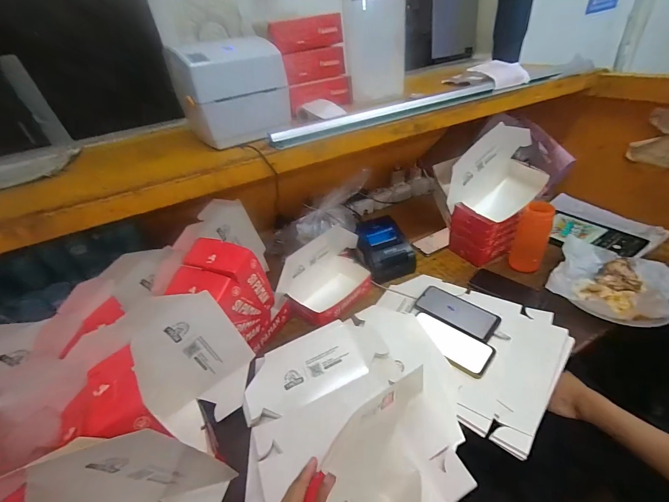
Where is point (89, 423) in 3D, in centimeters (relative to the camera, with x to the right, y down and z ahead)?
(-29.8, 21.1, 38.4)

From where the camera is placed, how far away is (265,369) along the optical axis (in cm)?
60.6

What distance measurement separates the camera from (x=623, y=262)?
2.309 ft

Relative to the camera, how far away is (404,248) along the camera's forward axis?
0.831 metres

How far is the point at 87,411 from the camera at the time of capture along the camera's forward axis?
1.307 ft

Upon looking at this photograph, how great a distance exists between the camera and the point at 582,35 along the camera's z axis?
133.3 cm

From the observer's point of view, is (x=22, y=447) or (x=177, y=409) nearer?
(x=22, y=447)

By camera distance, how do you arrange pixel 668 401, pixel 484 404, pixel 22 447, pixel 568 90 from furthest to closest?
pixel 568 90, pixel 668 401, pixel 484 404, pixel 22 447

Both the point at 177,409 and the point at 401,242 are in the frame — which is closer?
the point at 177,409

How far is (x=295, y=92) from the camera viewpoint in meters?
0.752

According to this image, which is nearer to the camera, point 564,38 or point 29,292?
point 29,292

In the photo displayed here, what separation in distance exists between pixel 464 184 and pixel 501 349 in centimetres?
41.3

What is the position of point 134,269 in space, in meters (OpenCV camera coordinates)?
(-0.357, 0.034, 0.563)

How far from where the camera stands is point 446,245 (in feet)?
2.979

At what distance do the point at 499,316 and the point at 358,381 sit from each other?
0.333m

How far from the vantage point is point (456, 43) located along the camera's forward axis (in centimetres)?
145.2

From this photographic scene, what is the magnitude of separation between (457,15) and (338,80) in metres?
1.009

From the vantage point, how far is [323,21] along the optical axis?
732mm

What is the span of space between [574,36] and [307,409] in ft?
5.830

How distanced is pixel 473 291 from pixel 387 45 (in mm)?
628

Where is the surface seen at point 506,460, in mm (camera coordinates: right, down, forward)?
(501, 609, 915)

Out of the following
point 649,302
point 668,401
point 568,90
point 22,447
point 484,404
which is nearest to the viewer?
point 22,447

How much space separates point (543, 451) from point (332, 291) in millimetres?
750
